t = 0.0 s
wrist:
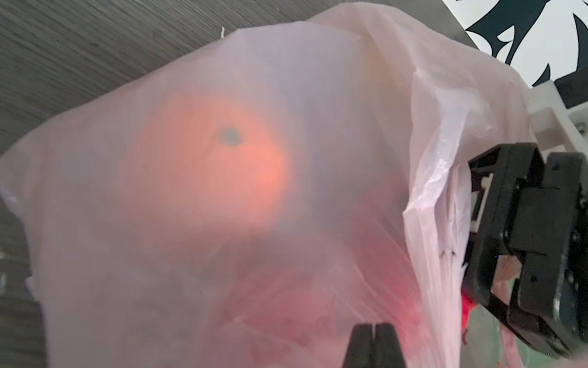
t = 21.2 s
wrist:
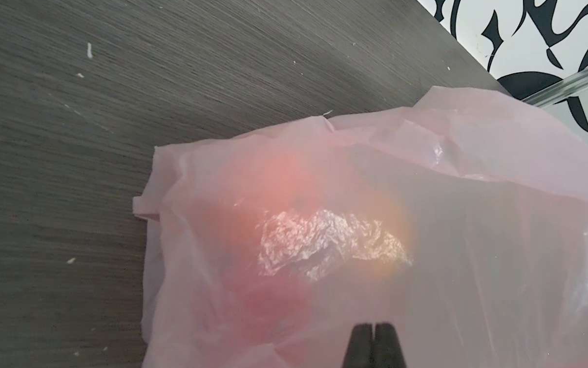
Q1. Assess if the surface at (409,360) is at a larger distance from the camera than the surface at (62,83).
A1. Nope.

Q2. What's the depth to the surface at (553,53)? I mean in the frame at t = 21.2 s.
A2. Roughly 665 mm from the viewpoint.

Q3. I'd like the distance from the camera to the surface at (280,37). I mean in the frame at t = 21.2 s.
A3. 331 mm from the camera.

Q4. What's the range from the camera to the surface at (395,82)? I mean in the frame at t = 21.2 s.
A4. The surface at (395,82) sits about 433 mm away.

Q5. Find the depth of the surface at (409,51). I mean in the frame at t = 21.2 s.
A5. Estimated at 484 mm.

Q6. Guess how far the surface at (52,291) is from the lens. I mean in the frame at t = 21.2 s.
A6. Roughly 196 mm.

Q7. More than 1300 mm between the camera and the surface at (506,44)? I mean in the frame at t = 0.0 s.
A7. Nope.

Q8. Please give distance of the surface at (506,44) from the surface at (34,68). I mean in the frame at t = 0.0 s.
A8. Best guess: 718 mm.

